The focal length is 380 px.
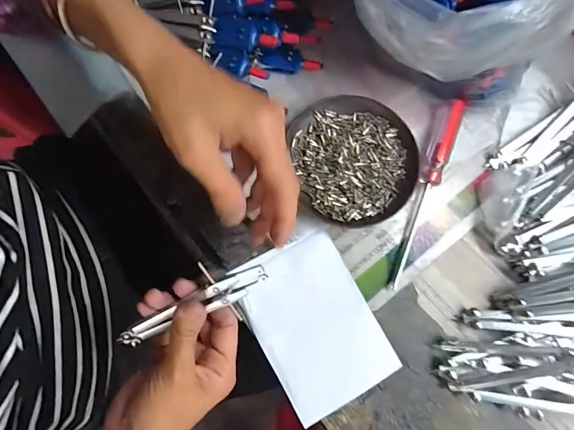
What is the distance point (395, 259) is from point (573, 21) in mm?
215

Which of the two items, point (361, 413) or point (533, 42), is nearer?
point (533, 42)

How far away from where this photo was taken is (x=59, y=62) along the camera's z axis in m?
0.359

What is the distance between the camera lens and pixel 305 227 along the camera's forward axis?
33.6cm

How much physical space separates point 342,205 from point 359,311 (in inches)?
3.61

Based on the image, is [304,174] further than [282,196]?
Yes

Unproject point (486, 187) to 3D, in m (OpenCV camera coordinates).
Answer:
(0.182, -0.025, 0.351)

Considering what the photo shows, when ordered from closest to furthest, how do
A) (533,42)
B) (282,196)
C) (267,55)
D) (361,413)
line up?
(282,196), (533,42), (361,413), (267,55)

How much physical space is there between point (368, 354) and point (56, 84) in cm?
38.0

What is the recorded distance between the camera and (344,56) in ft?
1.175

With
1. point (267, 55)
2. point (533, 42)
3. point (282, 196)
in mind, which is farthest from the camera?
point (267, 55)

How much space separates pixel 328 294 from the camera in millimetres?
331

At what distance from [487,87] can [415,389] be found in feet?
0.853

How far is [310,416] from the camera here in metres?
0.312

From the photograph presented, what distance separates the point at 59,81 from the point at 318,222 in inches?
11.11

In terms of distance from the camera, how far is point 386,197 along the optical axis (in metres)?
0.332

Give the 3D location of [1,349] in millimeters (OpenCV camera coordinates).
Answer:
(-229, 107, 307)

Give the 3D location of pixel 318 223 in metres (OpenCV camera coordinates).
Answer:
(0.027, 0.007, 0.337)

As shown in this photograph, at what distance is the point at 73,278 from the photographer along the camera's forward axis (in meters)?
0.389

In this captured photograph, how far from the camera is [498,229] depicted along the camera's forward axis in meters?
0.330

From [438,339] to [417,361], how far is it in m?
0.026

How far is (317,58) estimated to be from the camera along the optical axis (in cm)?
35.4

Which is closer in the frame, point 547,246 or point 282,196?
point 282,196
